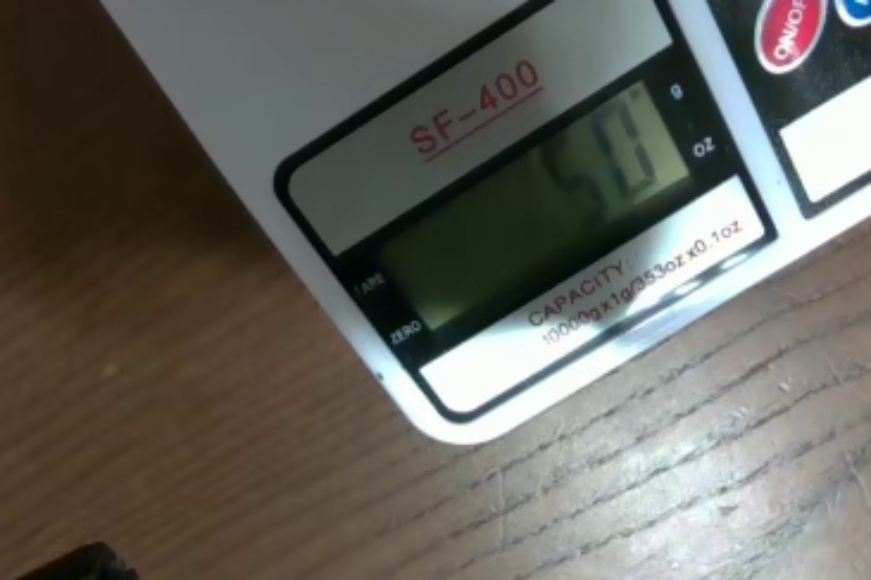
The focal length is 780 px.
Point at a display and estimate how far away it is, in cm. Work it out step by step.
Pixel: (581, 186)
Opposite edges: (408, 299), (669, 134)
Span in the image = sqrt((669 - 408)^2 + (299 - 134)^2) = 309 px
Actual span ≈ 5.2 cm
Distance = focal length * actual span / span in the image = 780 * 5.2 / 309 = 13.1 cm
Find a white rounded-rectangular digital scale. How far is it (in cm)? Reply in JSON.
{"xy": [548, 105], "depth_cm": 12.4}
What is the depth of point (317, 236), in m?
0.13
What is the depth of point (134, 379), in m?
0.15
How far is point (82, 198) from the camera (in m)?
0.14
